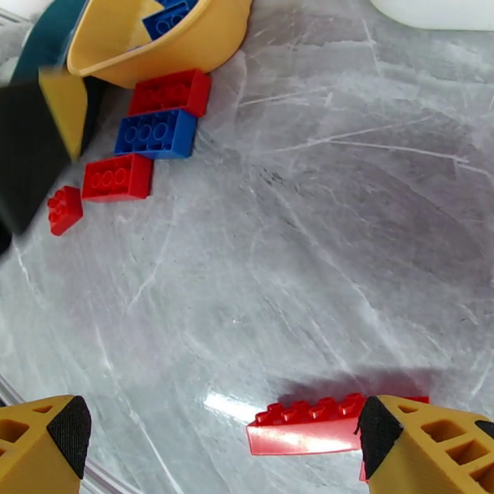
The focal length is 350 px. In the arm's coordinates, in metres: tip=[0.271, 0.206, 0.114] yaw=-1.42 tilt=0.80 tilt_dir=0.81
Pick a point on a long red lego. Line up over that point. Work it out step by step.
Long red lego: at (322, 427)
Spot straight below the gripper: (327, 355)
Gap right in the image ≈ 0.007 m
Gap up in the image ≈ -0.031 m
Image right, in the arm's axes = (cos(yaw), sin(yaw)) = (cos(-1.42), sin(-1.42)) = (0.150, -0.989)
Image up, in the arm's axes = (-sin(yaw), cos(yaw)) = (0.989, 0.150)
Move = gap right × image right + gap up × image up = 0.007 × (0.150, -0.989) + (-0.031) × (0.989, 0.150) = (-0.030, -0.012) m
Goal = tip + move = (0.271, 0.206) + (-0.030, -0.012) = (0.241, 0.194) m
Length of the move = √((-0.030)² + (-0.012)²) = 0.032 m
Already lined up (within 0.02 m)? 0.032 ≥ 0.02, so no
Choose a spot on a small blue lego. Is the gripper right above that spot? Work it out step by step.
Small blue lego: at (162, 134)
Spot straight below the gripper: (327, 355)
Gap right in the image ≈ -0.108 m
Gap up in the image ≈ 0.150 m
Image right, in the arm's axes = (cos(yaw), sin(yaw)) = (cos(-1.42), sin(-1.42)) = (0.150, -0.989)
Image up, in the arm's axes = (-sin(yaw), cos(yaw)) = (0.989, 0.150)
Move = gap right × image right + gap up × image up = -0.108 × (0.150, -0.989) + 0.150 × (0.989, 0.150) = (0.132, 0.129) m
Goal = tip + move = (0.271, 0.206) + (0.132, 0.129) = (0.403, 0.335) m
Length of the move = √(0.132² + 0.129²) = 0.185 m
Lined up (within 0.02 m)? 0.185 ≥ 0.02, so no
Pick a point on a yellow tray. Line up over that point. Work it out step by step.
Yellow tray: at (112, 47)
Spot straight below the gripper: (327, 355)
Gap right in the image ≈ -0.176 m
Gap up in the image ≈ 0.268 m
Image right, in the arm's axes = (cos(yaw), sin(yaw)) = (cos(-1.42), sin(-1.42)) = (0.150, -0.989)
Image up, in the arm's axes = (-sin(yaw), cos(yaw)) = (0.989, 0.150)
Move = gap right × image right + gap up × image up = -0.176 × (0.150, -0.989) + 0.268 × (0.989, 0.150) = (0.239, 0.214) m
Goal = tip + move = (0.271, 0.206) + (0.239, 0.214) = (0.510, 0.420) m
Length of the move = √(0.239² + 0.214²) = 0.321 m
Already lined up (within 0.02 m)? 0.321 ≥ 0.02, so no
